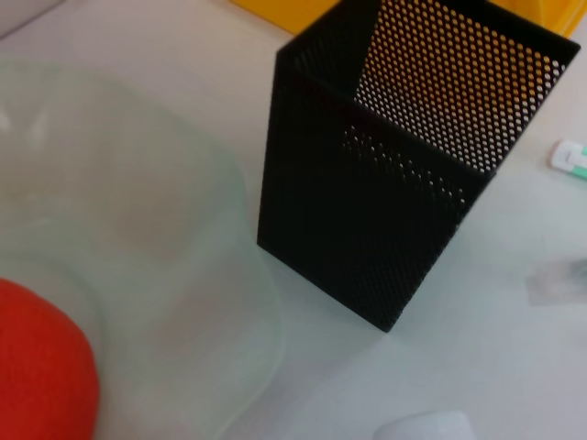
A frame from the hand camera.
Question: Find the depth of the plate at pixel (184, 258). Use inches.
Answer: Looks like 9.9 in.

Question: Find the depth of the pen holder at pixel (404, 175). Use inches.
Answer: Looks like 6.6 in.

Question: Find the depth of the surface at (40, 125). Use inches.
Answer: Looks like 11.3 in.

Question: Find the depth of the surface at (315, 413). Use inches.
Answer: Looks like 8.6 in.

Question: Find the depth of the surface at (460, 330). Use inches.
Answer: Looks like 9.6 in.

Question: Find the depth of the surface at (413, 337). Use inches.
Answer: Looks like 9.4 in.

